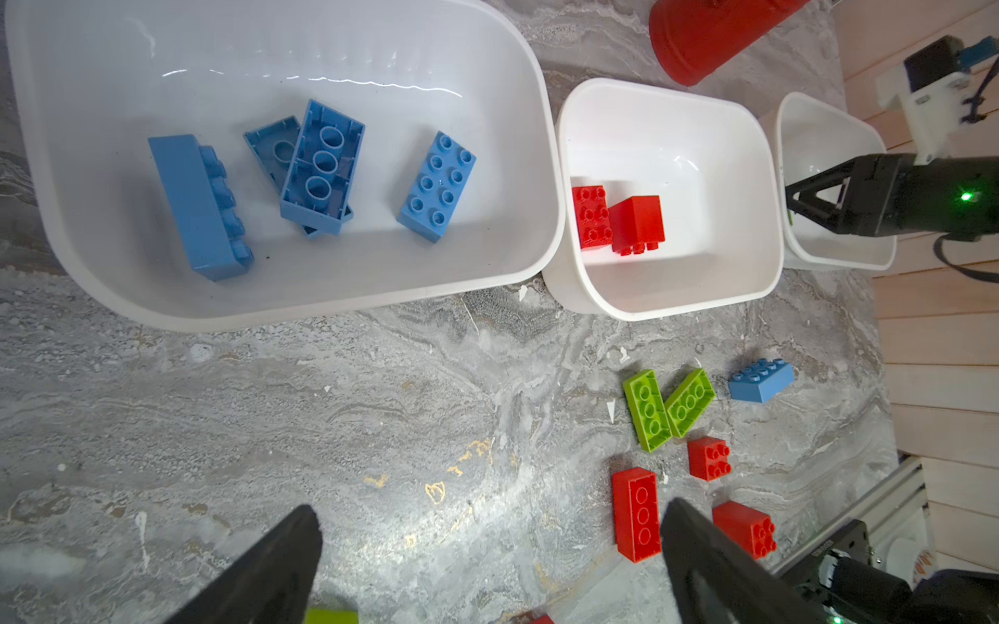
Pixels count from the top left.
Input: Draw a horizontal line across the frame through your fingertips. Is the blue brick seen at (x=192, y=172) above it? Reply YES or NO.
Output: YES.
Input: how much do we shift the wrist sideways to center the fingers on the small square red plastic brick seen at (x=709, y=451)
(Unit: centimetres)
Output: 21 centimeters right.
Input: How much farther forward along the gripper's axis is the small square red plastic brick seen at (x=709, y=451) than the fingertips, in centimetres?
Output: About 18 centimeters.
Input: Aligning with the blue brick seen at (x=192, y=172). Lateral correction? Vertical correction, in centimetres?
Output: 15 centimeters left / 7 centimeters up.
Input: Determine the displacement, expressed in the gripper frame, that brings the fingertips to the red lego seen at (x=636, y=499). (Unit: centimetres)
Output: 12 centimeters right / 17 centimeters down / 13 centimeters forward.
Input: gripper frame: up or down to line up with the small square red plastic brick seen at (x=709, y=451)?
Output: Down.
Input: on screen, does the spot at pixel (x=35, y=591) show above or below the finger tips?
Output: Below.
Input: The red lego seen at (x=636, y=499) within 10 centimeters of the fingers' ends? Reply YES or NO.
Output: NO.
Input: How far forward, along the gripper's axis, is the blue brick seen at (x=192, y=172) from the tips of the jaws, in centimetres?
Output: About 13 centimeters.
